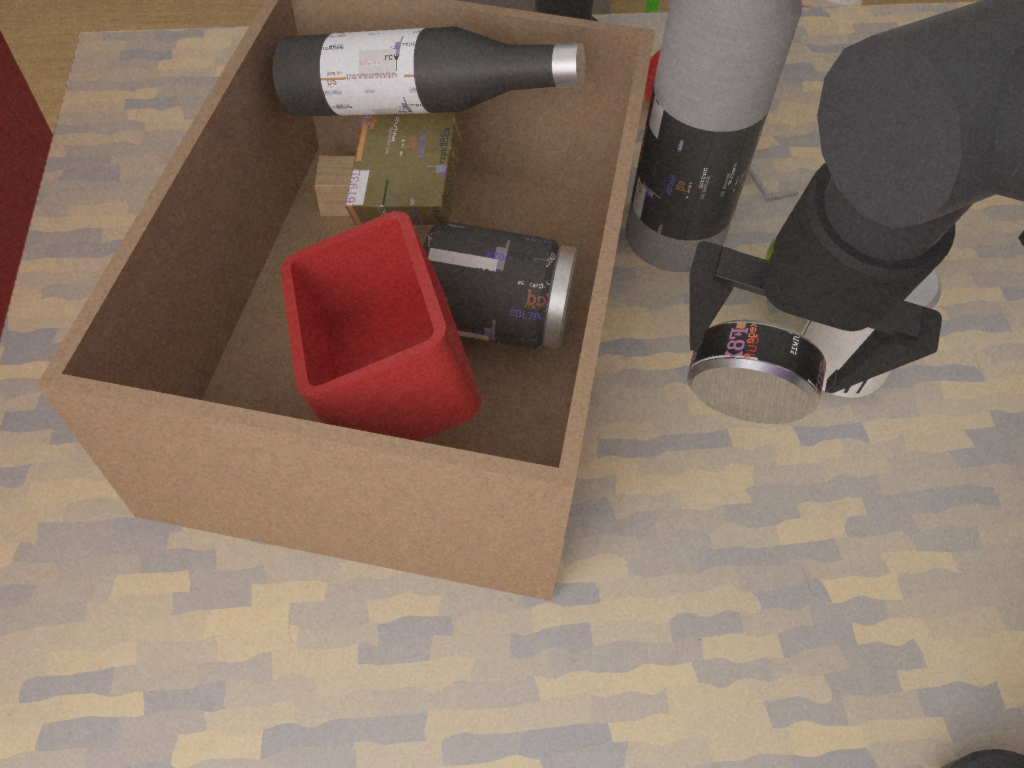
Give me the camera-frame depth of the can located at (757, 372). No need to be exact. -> 0.55 metres.
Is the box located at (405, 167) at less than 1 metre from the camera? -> Yes.
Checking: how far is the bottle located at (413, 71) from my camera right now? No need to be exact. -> 0.64 metres.
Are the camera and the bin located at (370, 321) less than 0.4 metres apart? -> No.
